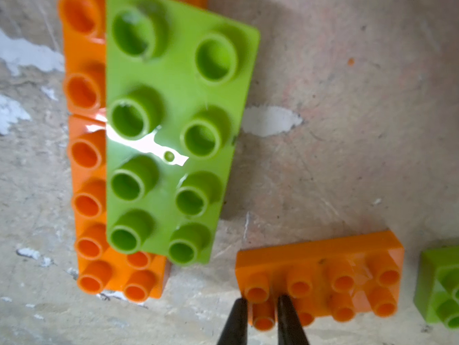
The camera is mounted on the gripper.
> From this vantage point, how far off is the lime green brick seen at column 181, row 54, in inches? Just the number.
2.0
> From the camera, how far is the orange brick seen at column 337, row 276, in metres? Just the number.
0.084
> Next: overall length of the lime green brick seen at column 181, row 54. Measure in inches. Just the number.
2.4
